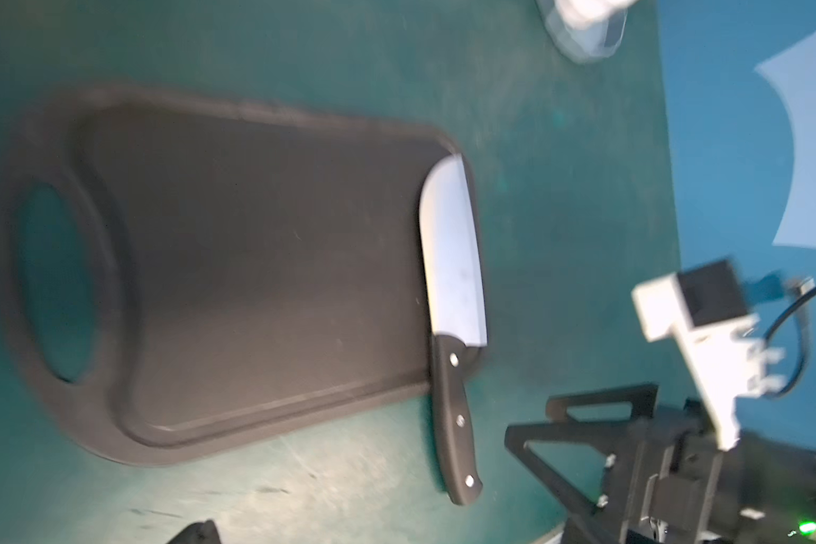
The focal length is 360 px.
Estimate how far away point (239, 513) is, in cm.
22.6
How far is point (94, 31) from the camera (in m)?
0.193
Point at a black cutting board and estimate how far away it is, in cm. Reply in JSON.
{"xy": [245, 209], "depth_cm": 22.8}
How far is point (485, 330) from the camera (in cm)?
32.2
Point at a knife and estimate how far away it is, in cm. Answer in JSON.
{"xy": [446, 222], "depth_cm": 29.5}
